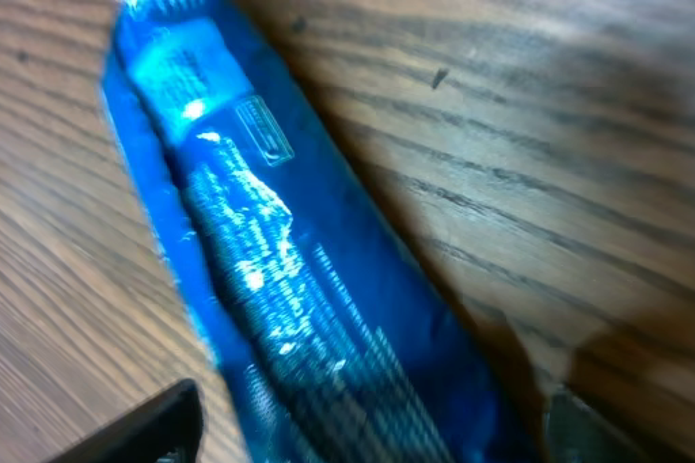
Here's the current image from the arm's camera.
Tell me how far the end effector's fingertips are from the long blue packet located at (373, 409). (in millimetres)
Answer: 10 millimetres
